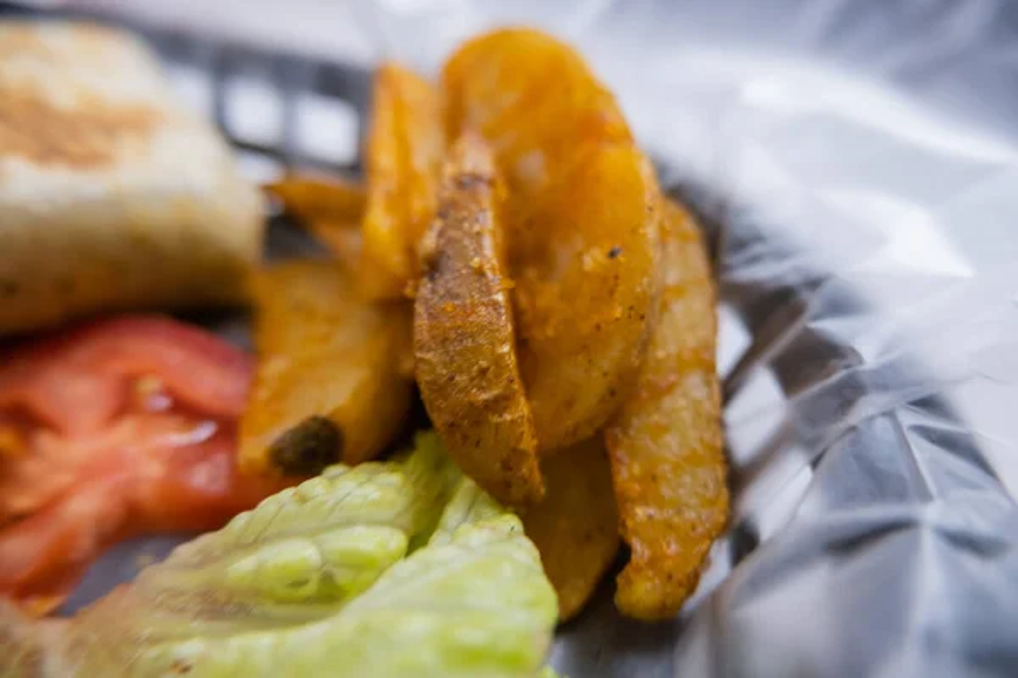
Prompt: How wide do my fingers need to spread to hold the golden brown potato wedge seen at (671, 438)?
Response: approx. 2.0cm

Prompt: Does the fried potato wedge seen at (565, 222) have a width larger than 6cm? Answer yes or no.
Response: no

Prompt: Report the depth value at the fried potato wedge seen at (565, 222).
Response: approx. 18.9cm

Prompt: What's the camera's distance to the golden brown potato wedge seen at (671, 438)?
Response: approx. 18.7cm

